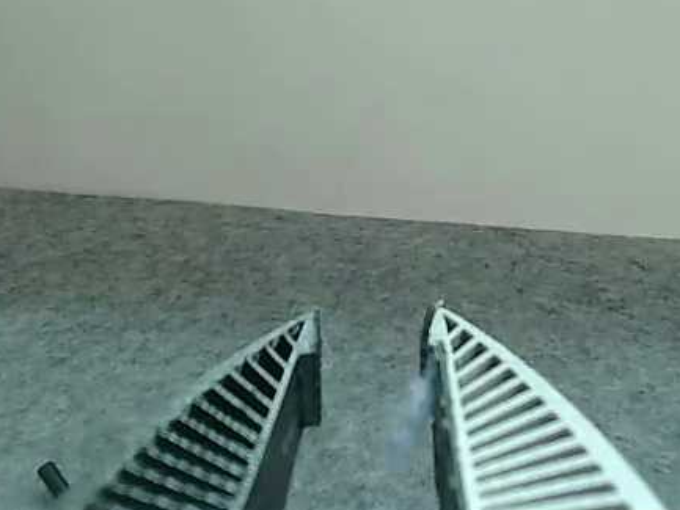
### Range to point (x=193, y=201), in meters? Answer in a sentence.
That's 0.413 m.

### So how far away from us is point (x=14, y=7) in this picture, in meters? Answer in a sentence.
The depth is 0.371 m.

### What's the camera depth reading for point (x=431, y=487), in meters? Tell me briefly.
0.233 m, roughly.

